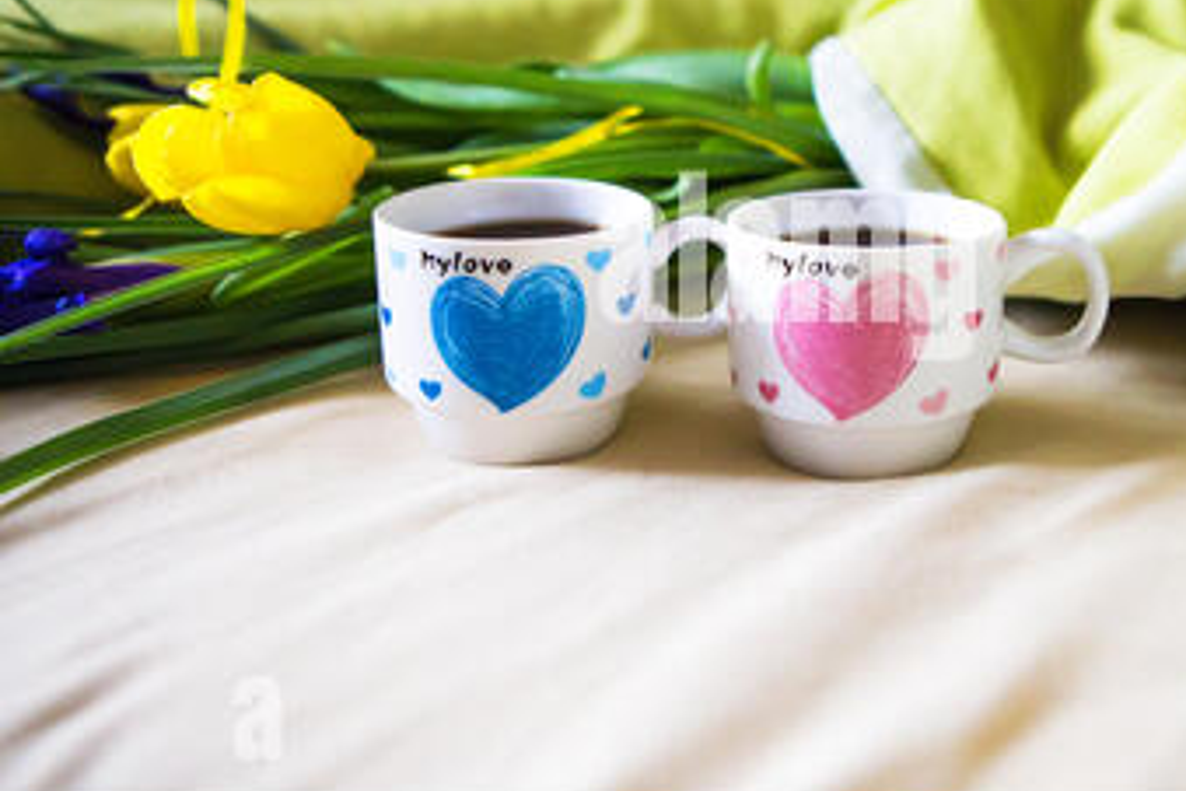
What's the actual width across the mug with blue heart at pixel (519, 309) in m? Just the number. 0.089
Would you mind estimating how wide the white ceramic mug at pixel (879, 323) is in m? Just the number. 0.081
